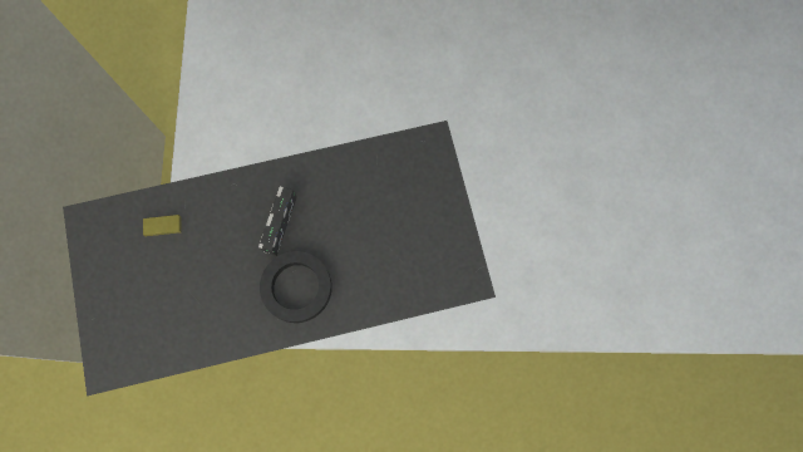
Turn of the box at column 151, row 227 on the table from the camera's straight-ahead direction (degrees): 83
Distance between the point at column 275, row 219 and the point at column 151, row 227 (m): 0.214
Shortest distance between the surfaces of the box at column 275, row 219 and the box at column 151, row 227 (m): 0.142
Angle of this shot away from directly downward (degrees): 14
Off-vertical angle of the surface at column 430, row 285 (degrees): 90
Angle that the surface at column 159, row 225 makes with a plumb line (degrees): 89
